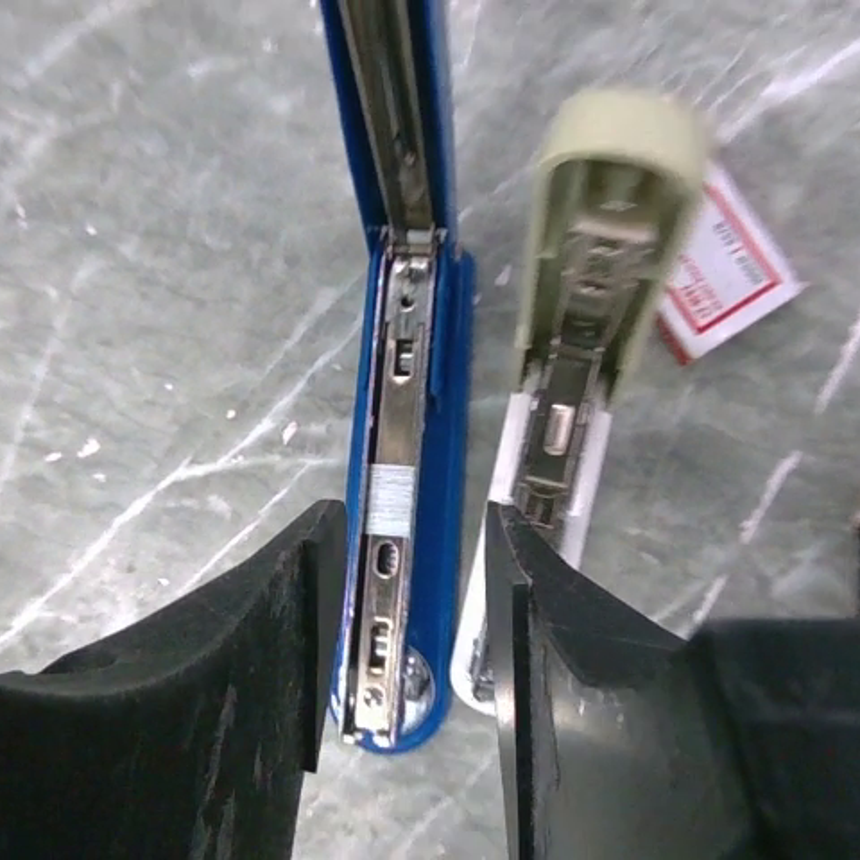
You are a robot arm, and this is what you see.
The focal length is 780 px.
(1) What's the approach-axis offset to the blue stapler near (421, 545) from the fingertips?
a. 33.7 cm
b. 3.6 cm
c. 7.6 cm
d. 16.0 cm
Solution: b
